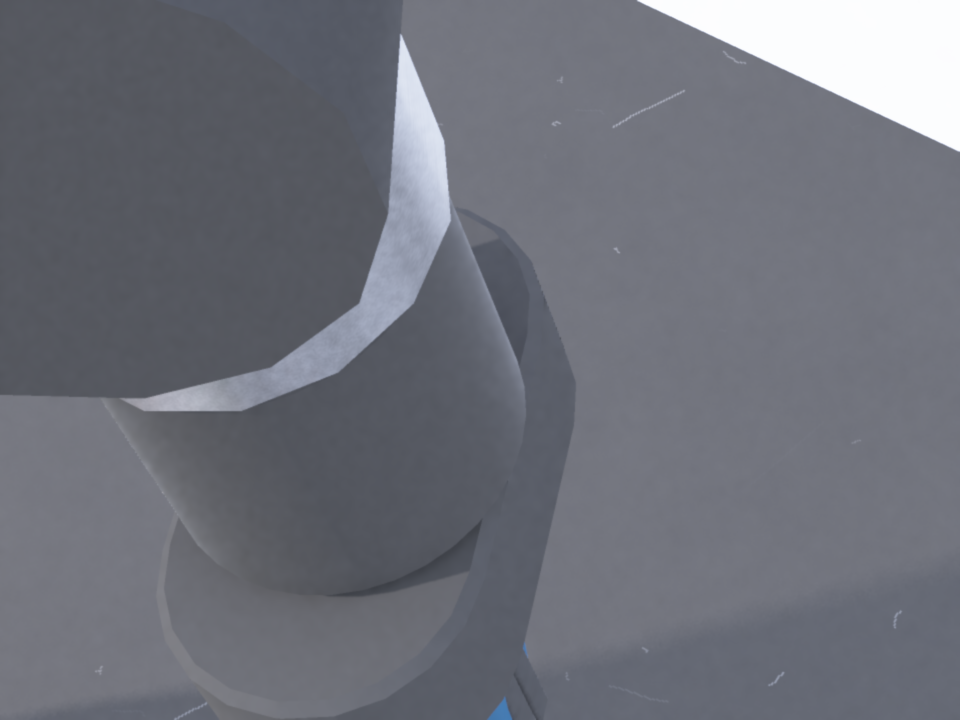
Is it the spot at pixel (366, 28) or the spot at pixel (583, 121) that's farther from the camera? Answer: Looking at the spot at pixel (366, 28) and the spot at pixel (583, 121), the one further back is the spot at pixel (583, 121).
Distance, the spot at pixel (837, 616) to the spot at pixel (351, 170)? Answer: A string stretched from the spot at pixel (837, 616) to the spot at pixel (351, 170) would measure 53.8cm.
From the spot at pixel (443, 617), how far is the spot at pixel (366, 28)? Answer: The Euclidean distance from the spot at pixel (443, 617) to the spot at pixel (366, 28) measures 14.0cm.
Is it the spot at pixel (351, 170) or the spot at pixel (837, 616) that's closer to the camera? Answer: Between the spot at pixel (351, 170) and the spot at pixel (837, 616), the one closer to the camera is the spot at pixel (351, 170).
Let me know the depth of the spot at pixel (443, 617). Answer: Judging by eye, the spot at pixel (443, 617) is 42.8cm from the camera.
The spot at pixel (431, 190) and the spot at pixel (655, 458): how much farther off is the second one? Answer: The distance from the camera to the spot at pixel (655, 458) exceeds that to the spot at pixel (431, 190) by 47.1cm.
